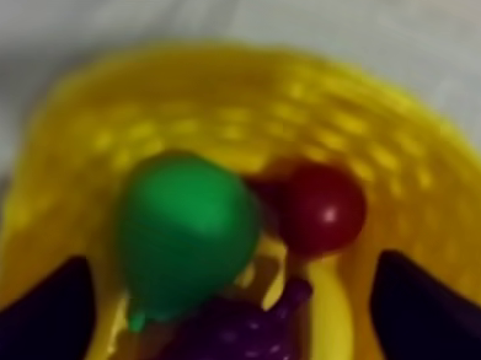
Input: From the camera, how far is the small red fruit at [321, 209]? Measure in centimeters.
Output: Seen from the camera, the small red fruit at [321, 209] lies at a depth of 22.9 cm.
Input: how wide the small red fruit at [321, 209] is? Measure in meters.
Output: The small red fruit at [321, 209] has a width of 0.045 m.
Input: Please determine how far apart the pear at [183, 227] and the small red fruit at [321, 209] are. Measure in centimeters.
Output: Between the pear at [183, 227] and the small red fruit at [321, 209], the distance is 6.9 cm.
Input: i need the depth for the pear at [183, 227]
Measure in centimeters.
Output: Along the camera's viewing axis, the pear at [183, 227] is 20.6 cm out.
